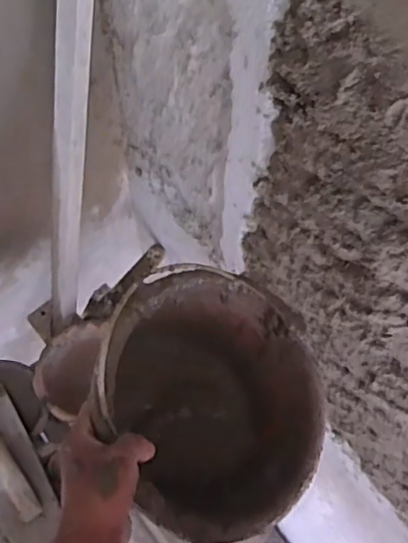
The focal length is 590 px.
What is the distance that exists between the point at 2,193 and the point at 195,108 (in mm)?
691

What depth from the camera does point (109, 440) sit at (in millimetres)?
506

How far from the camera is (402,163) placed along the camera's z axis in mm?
661

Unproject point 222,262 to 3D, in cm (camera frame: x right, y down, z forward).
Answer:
(4.6, -2.4, 143.8)

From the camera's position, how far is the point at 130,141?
158.4 cm

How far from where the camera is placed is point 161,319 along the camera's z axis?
27.39 inches

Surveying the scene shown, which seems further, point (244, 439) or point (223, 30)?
point (223, 30)

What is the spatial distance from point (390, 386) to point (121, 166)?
1.01 metres

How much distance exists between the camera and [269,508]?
0.58 meters

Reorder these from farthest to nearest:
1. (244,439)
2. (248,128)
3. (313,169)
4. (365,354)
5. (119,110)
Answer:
(119,110) > (365,354) > (248,128) > (313,169) > (244,439)

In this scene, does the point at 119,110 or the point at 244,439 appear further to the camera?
the point at 119,110

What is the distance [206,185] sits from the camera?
125.9 centimetres

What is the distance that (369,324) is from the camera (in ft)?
3.14

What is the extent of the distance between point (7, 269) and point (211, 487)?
1.33 meters

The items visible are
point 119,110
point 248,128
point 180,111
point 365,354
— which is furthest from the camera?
point 119,110

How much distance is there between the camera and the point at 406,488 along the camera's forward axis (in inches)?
49.47

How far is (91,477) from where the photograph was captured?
0.46m

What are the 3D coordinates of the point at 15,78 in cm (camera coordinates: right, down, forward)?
(-41.3, -42.5, 129.0)

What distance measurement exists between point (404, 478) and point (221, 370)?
2.486 ft

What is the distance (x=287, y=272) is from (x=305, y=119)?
1.341ft

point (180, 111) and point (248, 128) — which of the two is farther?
point (180, 111)

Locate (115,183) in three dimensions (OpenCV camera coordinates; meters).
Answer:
(-0.261, -0.263, 1.746)

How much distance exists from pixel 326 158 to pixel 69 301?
0.95 m
